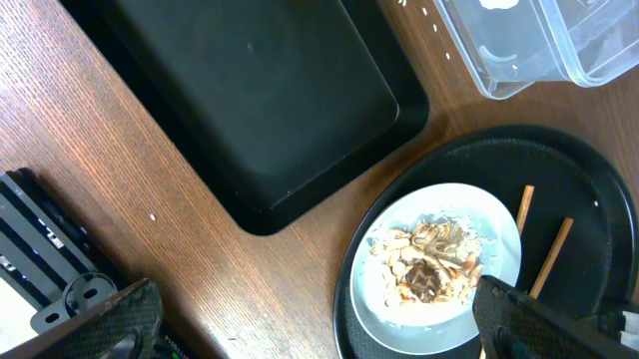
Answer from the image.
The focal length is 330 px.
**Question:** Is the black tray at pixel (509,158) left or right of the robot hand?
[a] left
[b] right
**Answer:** b

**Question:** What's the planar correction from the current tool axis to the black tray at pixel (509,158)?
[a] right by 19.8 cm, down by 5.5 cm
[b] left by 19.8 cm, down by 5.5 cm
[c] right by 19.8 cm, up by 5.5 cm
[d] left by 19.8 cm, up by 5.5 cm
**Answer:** a

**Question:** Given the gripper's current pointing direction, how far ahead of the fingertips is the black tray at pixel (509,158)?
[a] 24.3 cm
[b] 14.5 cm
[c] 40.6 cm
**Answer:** a

